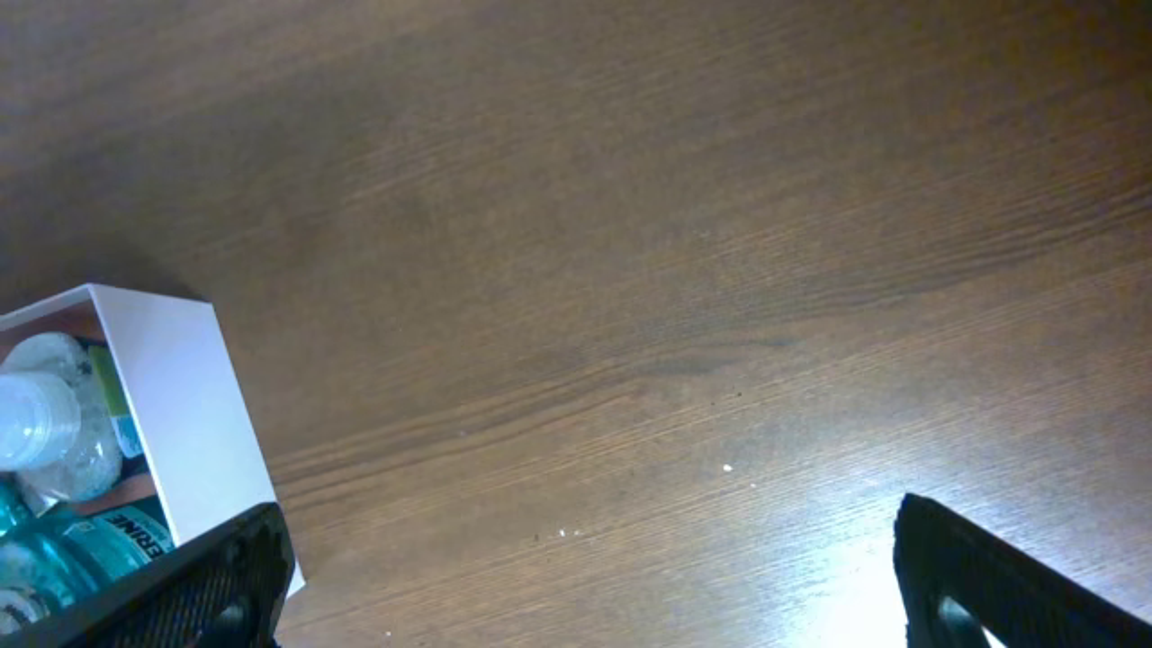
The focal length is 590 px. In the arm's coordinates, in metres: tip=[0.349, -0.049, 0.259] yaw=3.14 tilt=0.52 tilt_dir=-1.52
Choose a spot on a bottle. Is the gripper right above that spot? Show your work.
Bottle: pixel (62, 450)
Spot straight below the gripper: (586, 419)
Error right in the picture ≈ -0.233 m
Error up in the picture ≈ -0.008 m
Picture right, in the arm's axes = (cos(yaw), sin(yaw)) = (cos(3.14), sin(3.14)) = (-1.000, 0.002)
Picture up, in the arm's axes = (-sin(yaw), cos(yaw)) = (-0.002, -1.000)
Move = error right × picture right + error up × picture up = -0.233 × (-1.000, 0.002) + (-0.008) × (-0.002, -1.000) = (0.233, 0.008) m
New position = tip + move = (0.349, -0.049) + (0.233, 0.008) = (0.582, -0.041) m
Length of the move = √(0.233² + 0.008²) = 0.233 m
Lined up (within 0.02 m)? 0.233 ≥ 0.02, so no
